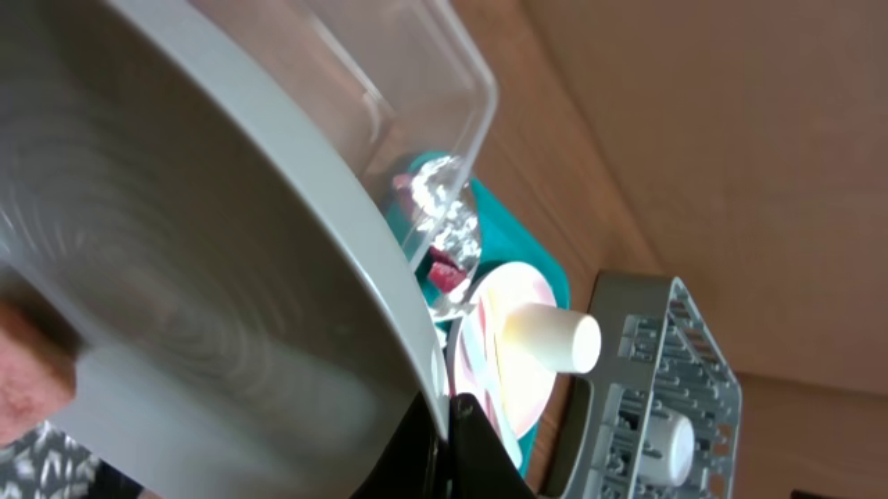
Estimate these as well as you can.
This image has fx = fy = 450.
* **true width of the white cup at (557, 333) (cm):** 6
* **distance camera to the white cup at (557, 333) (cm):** 45
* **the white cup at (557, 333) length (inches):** 4
